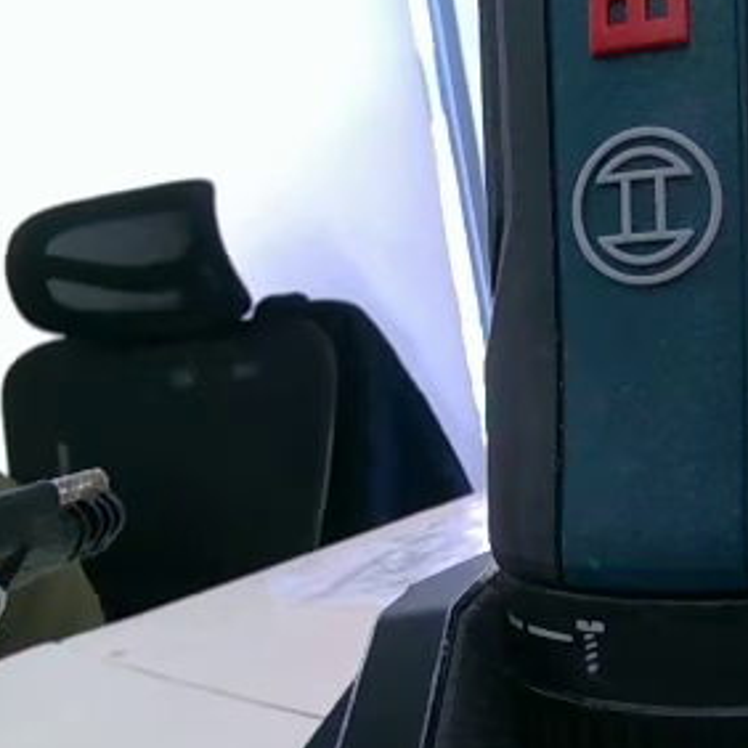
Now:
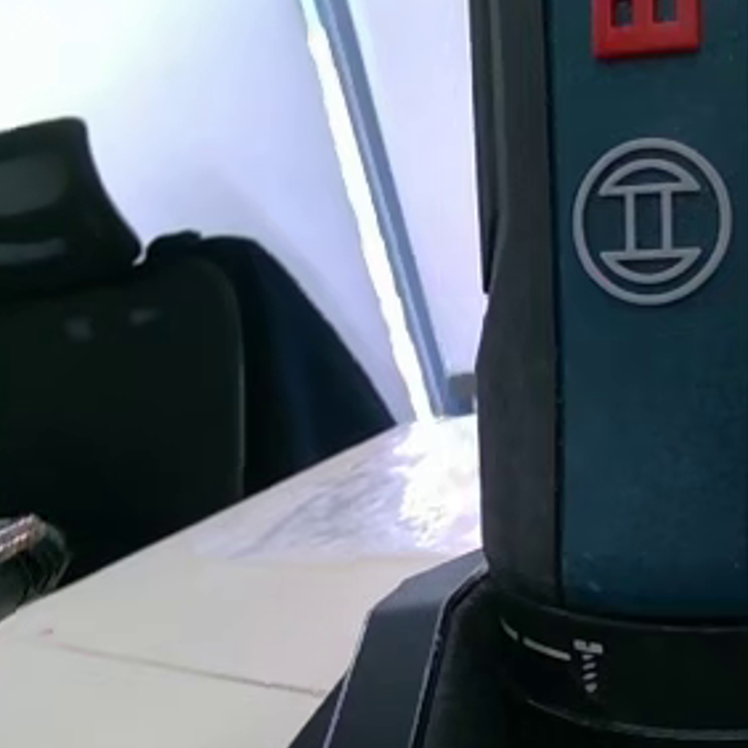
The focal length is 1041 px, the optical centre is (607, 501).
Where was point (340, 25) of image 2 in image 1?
[459, 110]
